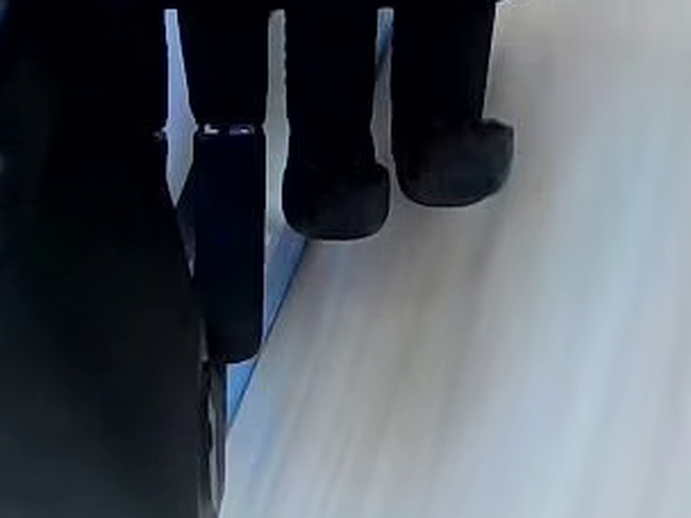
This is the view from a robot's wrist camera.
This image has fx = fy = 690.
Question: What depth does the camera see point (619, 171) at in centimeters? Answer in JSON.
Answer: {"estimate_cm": 10.3}

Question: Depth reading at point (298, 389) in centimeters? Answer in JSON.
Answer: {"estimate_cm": 14.1}

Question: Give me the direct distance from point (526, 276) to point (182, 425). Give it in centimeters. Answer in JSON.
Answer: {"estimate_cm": 6.0}

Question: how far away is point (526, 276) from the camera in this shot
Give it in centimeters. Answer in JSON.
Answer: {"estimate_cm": 11.1}

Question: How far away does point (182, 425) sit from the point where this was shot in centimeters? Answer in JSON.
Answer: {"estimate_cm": 7.6}

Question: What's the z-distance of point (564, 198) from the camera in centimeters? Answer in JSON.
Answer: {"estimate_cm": 10.8}

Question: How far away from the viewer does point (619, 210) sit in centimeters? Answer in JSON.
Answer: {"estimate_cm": 10.2}

